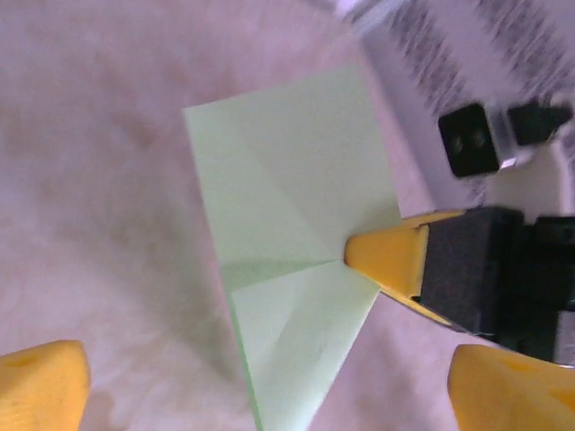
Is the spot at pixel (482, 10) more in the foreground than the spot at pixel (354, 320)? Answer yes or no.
no

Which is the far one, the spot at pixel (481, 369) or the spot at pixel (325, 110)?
In terms of distance to the camera, between the spot at pixel (481, 369) and the spot at pixel (325, 110) the larger belongs to the spot at pixel (325, 110).

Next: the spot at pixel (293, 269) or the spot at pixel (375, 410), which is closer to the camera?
Of the spot at pixel (293, 269) and the spot at pixel (375, 410), the shallower in depth is the spot at pixel (293, 269).

